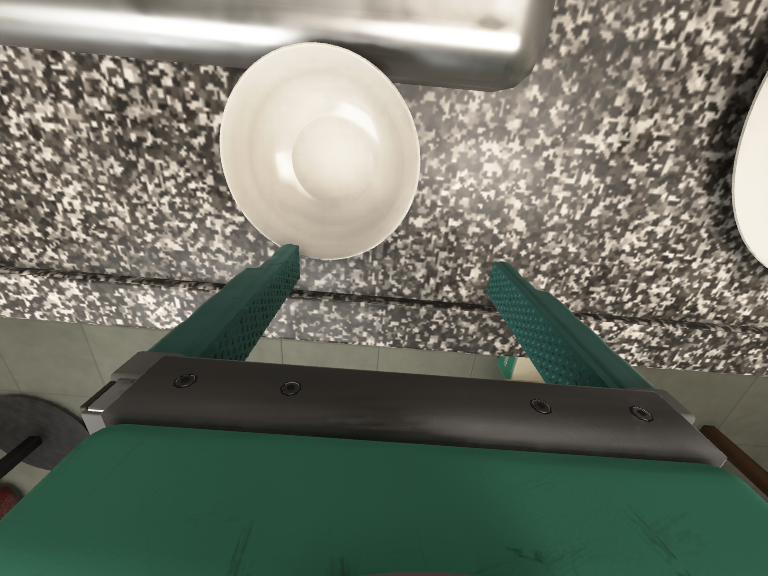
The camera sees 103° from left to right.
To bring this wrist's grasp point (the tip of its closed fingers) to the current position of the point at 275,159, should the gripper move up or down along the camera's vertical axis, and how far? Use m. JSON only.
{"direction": "up", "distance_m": 0.079}

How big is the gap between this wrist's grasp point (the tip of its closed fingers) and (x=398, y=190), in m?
0.056

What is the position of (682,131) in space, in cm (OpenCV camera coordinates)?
(21.3, -11.1, 21.9)

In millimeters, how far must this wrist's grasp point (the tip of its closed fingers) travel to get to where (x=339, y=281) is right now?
80

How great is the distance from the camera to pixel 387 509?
4.8 centimetres

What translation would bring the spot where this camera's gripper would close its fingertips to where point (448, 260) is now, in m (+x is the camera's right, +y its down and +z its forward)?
(0.047, -0.011, 0.055)

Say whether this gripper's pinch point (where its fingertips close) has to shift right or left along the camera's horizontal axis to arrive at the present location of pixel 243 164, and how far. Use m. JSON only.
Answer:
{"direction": "left", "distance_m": 0.099}

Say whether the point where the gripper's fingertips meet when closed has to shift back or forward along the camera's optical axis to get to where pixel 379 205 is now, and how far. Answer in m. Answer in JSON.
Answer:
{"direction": "forward", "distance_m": 0.021}

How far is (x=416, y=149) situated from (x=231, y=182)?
11.6 centimetres

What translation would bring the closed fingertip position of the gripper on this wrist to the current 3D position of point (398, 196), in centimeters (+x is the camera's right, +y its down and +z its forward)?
(0.2, -5.1, 0.5)

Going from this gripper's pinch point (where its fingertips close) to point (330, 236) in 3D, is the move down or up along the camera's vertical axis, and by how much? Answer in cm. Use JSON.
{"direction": "up", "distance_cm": 2.6}

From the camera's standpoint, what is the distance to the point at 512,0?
17.5cm

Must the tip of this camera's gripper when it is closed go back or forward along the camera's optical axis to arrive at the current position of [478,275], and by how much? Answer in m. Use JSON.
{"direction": "forward", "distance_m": 0.060}

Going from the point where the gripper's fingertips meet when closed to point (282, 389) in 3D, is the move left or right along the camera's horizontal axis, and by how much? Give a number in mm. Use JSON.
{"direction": "left", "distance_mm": 31}

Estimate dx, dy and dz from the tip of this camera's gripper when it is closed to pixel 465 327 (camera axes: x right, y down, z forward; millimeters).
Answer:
(66, 48, 71)

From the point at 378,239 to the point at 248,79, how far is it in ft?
0.377

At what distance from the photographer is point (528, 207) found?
0.243 m

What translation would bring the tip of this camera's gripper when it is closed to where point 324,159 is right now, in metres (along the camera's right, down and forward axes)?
(-0.051, -0.081, 0.016)

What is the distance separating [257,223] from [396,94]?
0.380 ft

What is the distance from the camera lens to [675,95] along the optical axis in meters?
0.210
